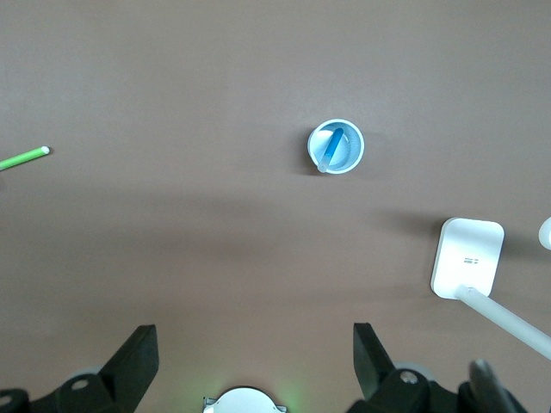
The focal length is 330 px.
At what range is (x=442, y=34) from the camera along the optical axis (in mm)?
606

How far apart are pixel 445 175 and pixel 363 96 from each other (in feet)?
0.73

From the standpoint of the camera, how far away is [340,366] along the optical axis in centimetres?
72.6

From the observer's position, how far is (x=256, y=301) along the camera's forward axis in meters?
0.70

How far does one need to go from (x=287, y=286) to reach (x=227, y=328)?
0.16 meters

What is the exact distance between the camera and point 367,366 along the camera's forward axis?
0.406ft

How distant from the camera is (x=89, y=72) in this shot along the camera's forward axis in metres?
0.63

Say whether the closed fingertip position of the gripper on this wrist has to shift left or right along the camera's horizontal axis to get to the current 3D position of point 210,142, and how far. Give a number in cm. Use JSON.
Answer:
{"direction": "left", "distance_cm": 11.9}

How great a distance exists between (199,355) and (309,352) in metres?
0.24

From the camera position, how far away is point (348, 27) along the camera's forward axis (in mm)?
607

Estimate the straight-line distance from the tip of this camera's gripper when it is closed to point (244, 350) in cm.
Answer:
61.6

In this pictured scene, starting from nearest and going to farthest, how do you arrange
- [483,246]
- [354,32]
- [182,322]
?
[354,32] → [483,246] → [182,322]

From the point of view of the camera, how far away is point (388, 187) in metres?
0.66

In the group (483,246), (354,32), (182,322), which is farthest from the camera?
(182,322)

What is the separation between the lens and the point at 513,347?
710mm

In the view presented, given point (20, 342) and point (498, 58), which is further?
point (20, 342)

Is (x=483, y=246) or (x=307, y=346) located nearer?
(x=483, y=246)

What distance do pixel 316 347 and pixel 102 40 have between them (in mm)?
749

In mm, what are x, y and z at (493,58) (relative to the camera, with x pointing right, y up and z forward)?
(401, 277, 612)

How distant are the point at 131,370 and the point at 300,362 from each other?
67.3cm

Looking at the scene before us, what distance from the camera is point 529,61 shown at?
0.61 m

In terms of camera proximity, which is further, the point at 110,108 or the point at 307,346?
the point at 307,346

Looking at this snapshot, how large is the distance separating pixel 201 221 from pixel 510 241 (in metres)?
0.63

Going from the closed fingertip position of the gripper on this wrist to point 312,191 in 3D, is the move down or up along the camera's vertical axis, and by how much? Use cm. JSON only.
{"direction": "up", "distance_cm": 9.2}

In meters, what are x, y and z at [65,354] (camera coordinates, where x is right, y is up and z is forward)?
(-0.472, -0.325, 0.733)

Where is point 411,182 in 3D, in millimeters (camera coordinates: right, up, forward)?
(264, 49, 654)

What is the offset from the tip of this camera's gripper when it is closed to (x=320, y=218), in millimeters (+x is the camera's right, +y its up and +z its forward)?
(97, 37, 506)
